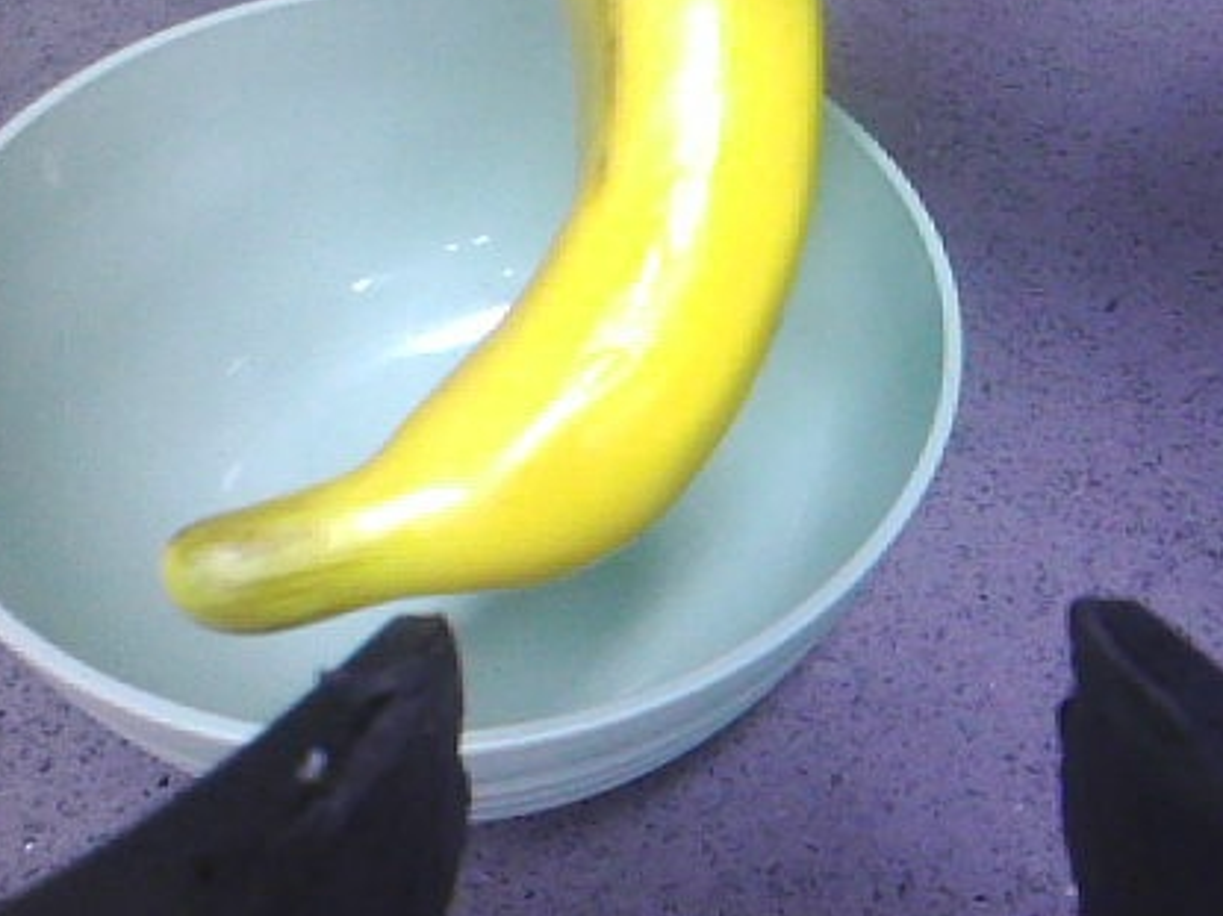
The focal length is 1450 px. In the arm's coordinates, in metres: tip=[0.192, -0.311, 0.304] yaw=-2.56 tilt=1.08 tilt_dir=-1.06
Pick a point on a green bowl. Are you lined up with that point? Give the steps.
Green bowl: pixel (187, 290)
Going straight down, the gripper lands: below the image
Error right in the image ≈ -0.107 m
Error up in the image ≈ 0.174 m
Image right, in the arm's axes = (cos(yaw), sin(yaw)) = (cos(-2.56), sin(-2.56)) = (-0.836, -0.549)
Image up, in the arm's axes = (-sin(yaw), cos(yaw)) = (0.549, -0.836)
Move = error right * image right + error up * image up = -0.107 * (-0.836, -0.549) + 0.174 * (0.549, -0.836) = (0.185, -0.087) m
New position = tip + move = (0.192, -0.311) + (0.185, -0.087) = (0.377, -0.398) m
Length of the move = sqrt(0.185^2 + (-0.087)^2) = 0.204 m
Lined up (within 0.02 m)? 0.204 >= 0.02, so no
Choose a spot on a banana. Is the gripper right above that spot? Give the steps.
Banana: pixel (573, 425)
Going straight down, the gripper lands: below the image
Error right in the image ≈ -0.019 m
Error up in the image ≈ 0.086 m
Image right, in the arm's axes = (cos(yaw), sin(yaw)) = (cos(-2.56), sin(-2.56)) = (-0.836, -0.549)
Image up, in the arm's axes = (-sin(yaw), cos(yaw)) = (0.549, -0.836)
Move = error right * image right + error up * image up = -0.019 * (-0.836, -0.549) + 0.086 * (0.549, -0.836) = (0.063, -0.061) m
New position = tip + move = (0.192, -0.311) + (0.063, -0.061) = (0.255, -0.372) m
Length of the move = sqrt(0.063^2 + (-0.061)^2) = 0.088 m
Lined up (within 0.02 m)? 0.088 >= 0.02, so no
